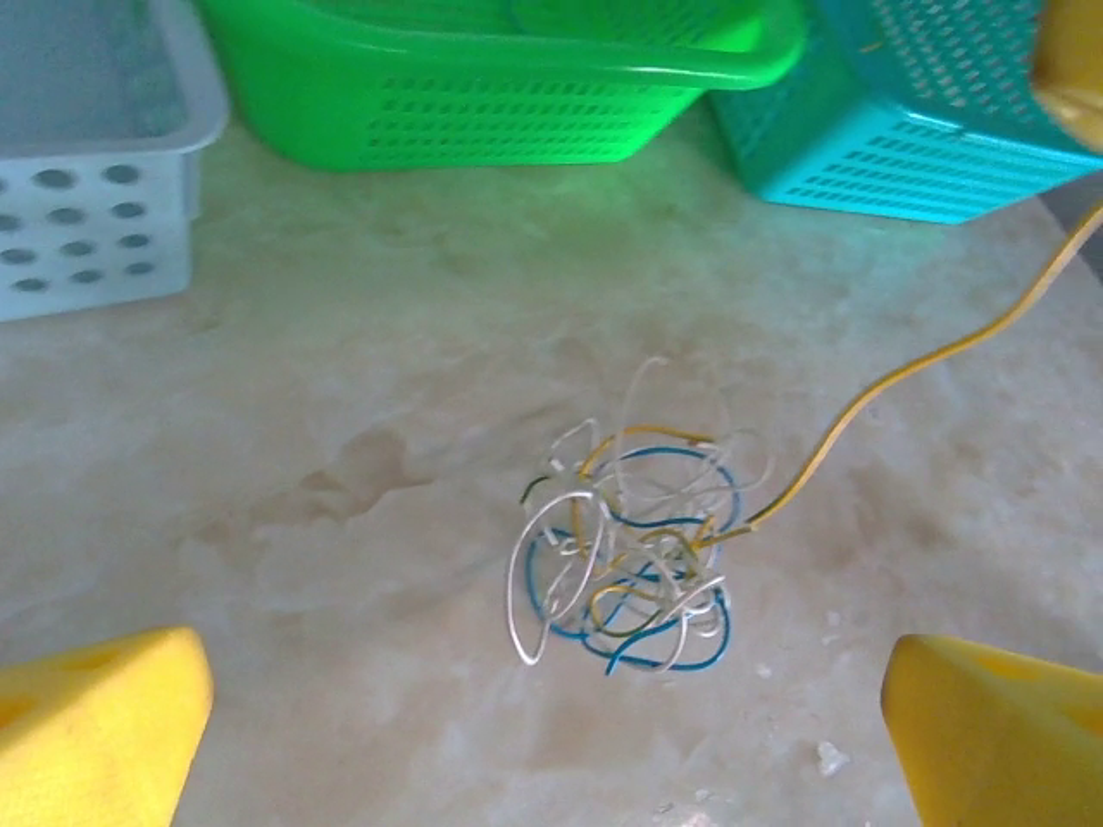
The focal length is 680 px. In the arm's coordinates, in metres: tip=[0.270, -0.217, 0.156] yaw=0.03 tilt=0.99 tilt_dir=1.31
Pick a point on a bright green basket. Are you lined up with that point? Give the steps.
Bright green basket: at (350, 85)
Where the gripper would land if it went straight down: (360, 717)
Gap right in the image ≈ -0.039 m
Gap up in the image ≈ 0.187 m
Image right, in the arm's axes = (cos(yaw), sin(yaw)) = (cos(0.03), sin(0.03)) = (1.000, 0.030)
Image up, in the arm's axes = (-sin(yaw), cos(yaw)) = (-0.030, 1.000)
Move = gap right · image right + gap up · image up = -0.039 · (1.000, 0.030) + 0.187 · (-0.030, 1.000) = (-0.045, 0.186) m
New position = tip + move = (0.270, -0.217) + (-0.045, 0.186) = (0.225, -0.031) m
Distance to move = √((-0.045)² + 0.186²) = 0.191 m
Lined up (within 0.02 m)? 0.191 ≥ 0.02, so no
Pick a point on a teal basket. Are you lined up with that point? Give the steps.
Teal basket: at (905, 116)
Where the gripper would land if it went straight down: (360, 717)
Gap right in the image ≈ 0.180 m
Gap up in the image ≈ 0.235 m
Image right, in the arm's axes = (cos(yaw), sin(yaw)) = (cos(0.03), sin(0.03)) = (1.000, 0.030)
Image up, in the arm's axes = (-sin(yaw), cos(yaw)) = (-0.030, 1.000)
Move = gap right · image right + gap up · image up = 0.180 · (1.000, 0.030) + 0.235 · (-0.030, 1.000) = (0.173, 0.240) m
New position = tip + move = (0.270, -0.217) + (0.173, 0.240) = (0.443, 0.023) m
Distance to move = √(0.173² + 0.240²) = 0.296 m
Lined up (within 0.02 m)? 0.296 ≥ 0.02, so no
